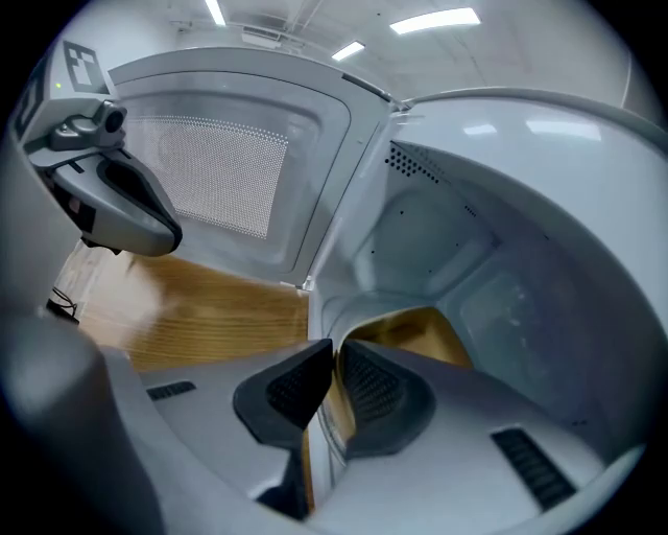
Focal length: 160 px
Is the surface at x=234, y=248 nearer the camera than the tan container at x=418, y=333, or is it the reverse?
the tan container at x=418, y=333
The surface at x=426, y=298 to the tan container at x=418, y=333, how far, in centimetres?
~14.4 cm
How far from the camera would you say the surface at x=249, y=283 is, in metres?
~0.201 m
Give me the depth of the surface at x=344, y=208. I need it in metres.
~0.142 m
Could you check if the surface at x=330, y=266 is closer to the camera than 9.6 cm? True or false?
false
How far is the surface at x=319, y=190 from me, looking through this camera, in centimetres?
~13.2 cm
